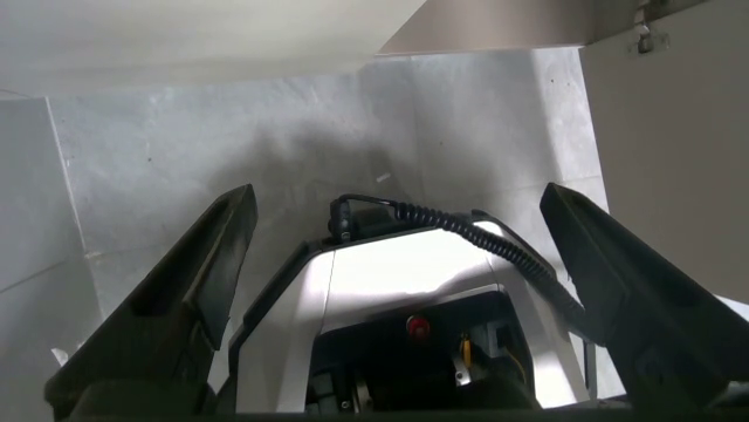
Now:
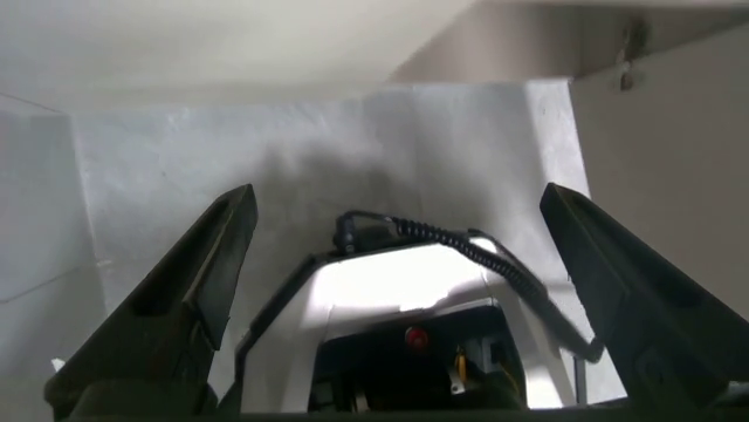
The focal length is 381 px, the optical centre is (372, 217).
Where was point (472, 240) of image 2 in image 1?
[476, 224]
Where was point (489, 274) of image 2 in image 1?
[495, 259]
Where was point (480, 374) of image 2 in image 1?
[486, 359]
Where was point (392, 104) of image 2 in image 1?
[389, 77]
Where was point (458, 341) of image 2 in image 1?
[462, 328]
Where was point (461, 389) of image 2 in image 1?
[466, 377]
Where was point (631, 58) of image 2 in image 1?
[650, 18]
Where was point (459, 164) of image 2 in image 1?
[462, 140]
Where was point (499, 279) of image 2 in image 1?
[505, 264]
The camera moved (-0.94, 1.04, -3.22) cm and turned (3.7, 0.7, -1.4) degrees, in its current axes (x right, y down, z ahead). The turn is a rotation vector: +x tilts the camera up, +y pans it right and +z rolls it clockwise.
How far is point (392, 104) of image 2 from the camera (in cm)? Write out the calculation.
In image 1: (389, 77)
Lens distortion: small
Corrected for the turn = (389, 77) rotated by (-3.7, -0.7, 1.4) degrees = (387, 105)
Disparity in x = 387 − 392 = -5 px, too small to triangulate
Depth by eye ≈ 68.4 cm
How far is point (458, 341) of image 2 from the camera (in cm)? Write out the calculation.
In image 1: (462, 328)
Lens distortion: small
Corrected for the turn = (462, 328) rotated by (-3.7, -0.7, 1.4) degrees = (456, 357)
Disparity in y = 357 − 341 = 16 px
Pixels from centre = 357 − 217 = 140 px
Depth = (focal length × move down − pixels from centre × move ahead) / disparity = (381 × 1.04 − 140 × (-3.22)) / 16 = (396.24 − (-450.8)) / 16 = 847.04 / 16 = 52.9 cm
